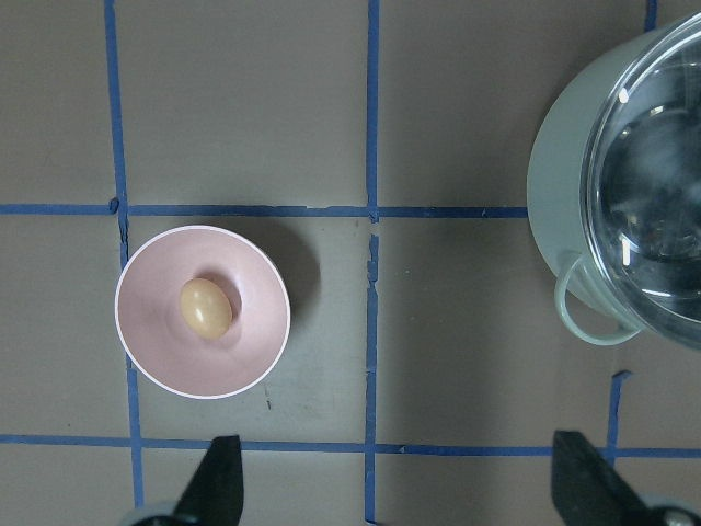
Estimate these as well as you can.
Q: Someone mistakenly called the bigger of these two the smaller one. Which did they call smaller, the pink bowl at x=191, y=366 or the egg at x=205, y=307?
A: the pink bowl
Q: Claim one says the egg at x=205, y=307 is the smaller object; claim two says the pink bowl at x=191, y=366 is the smaller object. Which is wrong, claim one or claim two?
A: claim two
